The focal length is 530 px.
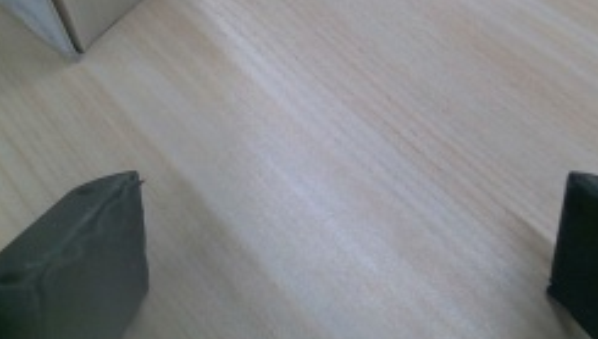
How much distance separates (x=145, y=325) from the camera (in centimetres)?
9.9

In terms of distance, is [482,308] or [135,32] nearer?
[482,308]

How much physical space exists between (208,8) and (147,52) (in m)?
0.020

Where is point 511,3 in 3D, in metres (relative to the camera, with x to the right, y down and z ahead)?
(0.055, -0.043, 0.138)

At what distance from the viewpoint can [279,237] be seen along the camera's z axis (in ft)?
0.353

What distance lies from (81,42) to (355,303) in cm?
8.9

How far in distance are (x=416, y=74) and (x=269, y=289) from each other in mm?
62

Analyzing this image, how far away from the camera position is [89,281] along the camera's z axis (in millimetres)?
71

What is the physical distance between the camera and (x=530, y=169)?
0.114m

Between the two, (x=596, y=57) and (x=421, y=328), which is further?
(x=596, y=57)

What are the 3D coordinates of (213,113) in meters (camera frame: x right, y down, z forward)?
(-0.020, -0.013, 0.122)

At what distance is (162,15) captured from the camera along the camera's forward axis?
13.7 centimetres

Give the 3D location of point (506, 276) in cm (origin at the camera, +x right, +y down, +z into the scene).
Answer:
(4.1, 2.1, 10.3)

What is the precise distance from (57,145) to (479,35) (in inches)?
4.09

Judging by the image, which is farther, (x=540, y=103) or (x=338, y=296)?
(x=540, y=103)

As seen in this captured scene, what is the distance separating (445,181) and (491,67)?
0.113 ft

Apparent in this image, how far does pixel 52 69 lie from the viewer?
0.129 metres

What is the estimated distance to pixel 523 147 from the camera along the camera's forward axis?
4.60 inches

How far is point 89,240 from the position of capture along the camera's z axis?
0.071 m

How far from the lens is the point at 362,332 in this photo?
0.323ft
